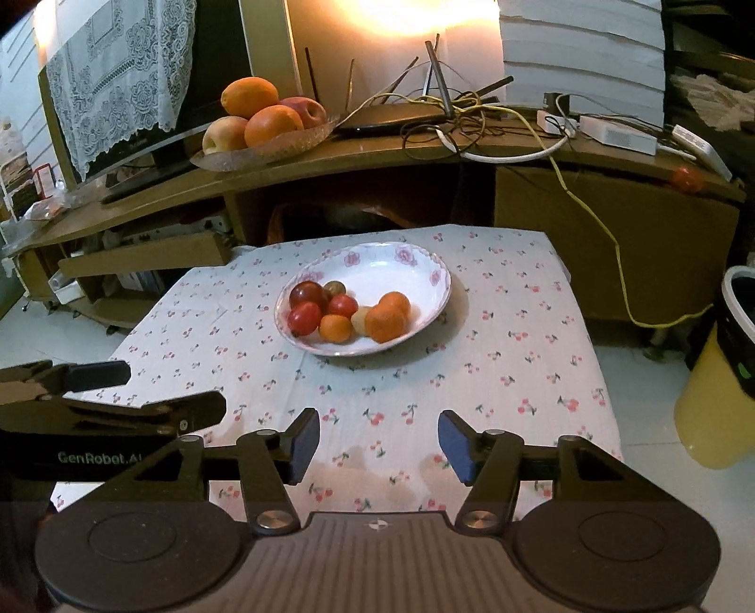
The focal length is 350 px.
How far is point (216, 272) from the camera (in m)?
0.513
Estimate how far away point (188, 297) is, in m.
0.463
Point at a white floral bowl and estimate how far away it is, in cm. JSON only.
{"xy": [371, 271], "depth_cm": 41.3}
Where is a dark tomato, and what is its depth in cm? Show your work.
Pixel: (307, 290)
Edges: (290, 293), (327, 299)
Size in the image = √((327 - 290)² + (299 - 293)²) = 37 px
True size ≈ 3.8 cm
Depth = focal length × true size / size in the image = 350 × 3.8 / 37 = 35.9 cm
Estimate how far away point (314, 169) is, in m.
0.434
